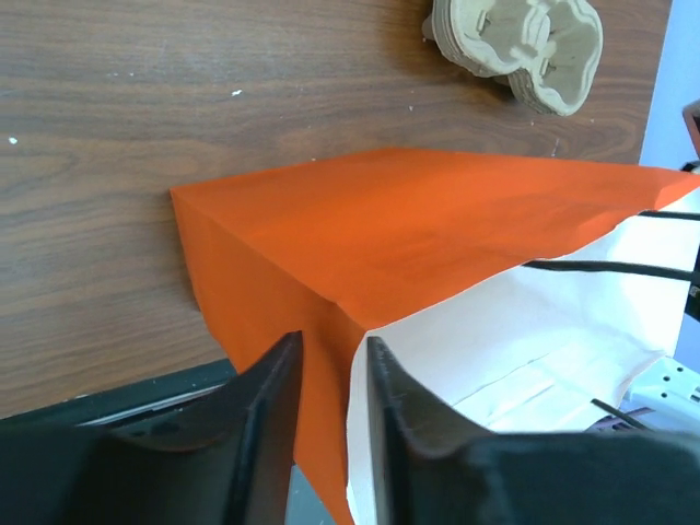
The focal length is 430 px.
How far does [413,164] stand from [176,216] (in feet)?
0.605

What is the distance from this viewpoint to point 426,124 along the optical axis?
1.435 ft

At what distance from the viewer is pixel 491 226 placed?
191mm

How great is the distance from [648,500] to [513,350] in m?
0.287

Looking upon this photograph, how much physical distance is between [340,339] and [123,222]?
0.256 m

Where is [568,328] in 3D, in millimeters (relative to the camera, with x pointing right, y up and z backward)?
(160, -47, -321)

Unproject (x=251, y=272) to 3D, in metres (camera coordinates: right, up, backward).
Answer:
(-0.050, -0.003, -0.202)

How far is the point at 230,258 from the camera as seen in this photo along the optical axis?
22.7 centimetres

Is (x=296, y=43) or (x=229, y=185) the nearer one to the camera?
(x=229, y=185)

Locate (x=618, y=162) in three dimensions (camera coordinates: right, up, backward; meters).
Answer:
(0.400, 0.159, -0.646)

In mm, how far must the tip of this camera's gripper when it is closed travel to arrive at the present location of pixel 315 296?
16

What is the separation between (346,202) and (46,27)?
0.722ft

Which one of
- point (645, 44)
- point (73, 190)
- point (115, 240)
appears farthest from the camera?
point (645, 44)

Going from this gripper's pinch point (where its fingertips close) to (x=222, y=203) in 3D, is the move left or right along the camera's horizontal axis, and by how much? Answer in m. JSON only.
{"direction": "left", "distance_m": 0.077}

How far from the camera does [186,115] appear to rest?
1.046 feet

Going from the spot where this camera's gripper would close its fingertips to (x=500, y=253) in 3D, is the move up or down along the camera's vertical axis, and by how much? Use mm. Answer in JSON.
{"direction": "up", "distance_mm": 29}

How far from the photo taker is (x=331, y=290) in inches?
5.65

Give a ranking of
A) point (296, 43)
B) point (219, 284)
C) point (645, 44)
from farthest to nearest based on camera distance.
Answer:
1. point (645, 44)
2. point (296, 43)
3. point (219, 284)

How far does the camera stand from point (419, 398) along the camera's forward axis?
0.086 m

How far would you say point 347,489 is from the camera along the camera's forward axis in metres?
0.147

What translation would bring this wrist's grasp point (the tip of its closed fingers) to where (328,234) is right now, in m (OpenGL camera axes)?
(-0.005, 0.039, -0.050)

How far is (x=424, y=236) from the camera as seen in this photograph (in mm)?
184

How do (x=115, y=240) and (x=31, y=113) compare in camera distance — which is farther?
(x=115, y=240)

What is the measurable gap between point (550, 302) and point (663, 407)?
0.261m

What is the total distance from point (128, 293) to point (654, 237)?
0.387m

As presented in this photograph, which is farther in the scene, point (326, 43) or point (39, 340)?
point (326, 43)

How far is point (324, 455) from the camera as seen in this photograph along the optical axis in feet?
0.523
